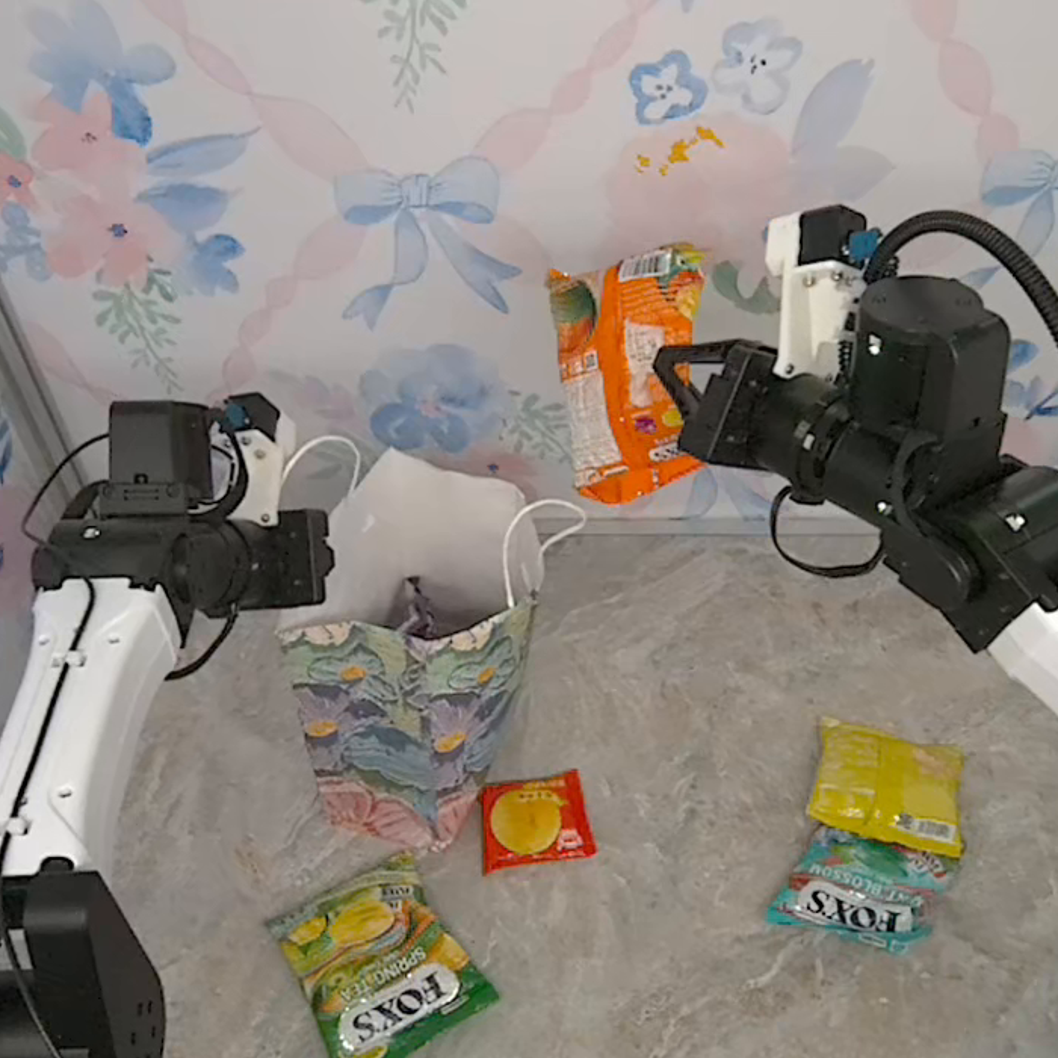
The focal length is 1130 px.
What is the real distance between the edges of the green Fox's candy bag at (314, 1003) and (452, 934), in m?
0.118
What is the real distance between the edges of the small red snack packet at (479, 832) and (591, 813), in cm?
10.0
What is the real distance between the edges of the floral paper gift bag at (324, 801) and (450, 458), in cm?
30.6
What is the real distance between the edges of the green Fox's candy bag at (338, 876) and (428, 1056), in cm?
16.3
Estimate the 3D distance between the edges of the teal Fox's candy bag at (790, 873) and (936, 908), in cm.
11.7
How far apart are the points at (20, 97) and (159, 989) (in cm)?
75.3
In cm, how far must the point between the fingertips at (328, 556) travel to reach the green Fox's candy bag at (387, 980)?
33.3
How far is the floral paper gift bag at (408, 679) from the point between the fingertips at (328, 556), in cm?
12.4
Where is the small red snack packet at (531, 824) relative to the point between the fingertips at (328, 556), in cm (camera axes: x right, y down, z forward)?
15.3, 22.5, 11.6
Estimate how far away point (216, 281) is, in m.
1.041
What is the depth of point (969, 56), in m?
0.896
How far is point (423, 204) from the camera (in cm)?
98.9
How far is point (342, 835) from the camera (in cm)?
99.3
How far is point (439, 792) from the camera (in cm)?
92.6
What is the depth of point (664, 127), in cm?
94.1
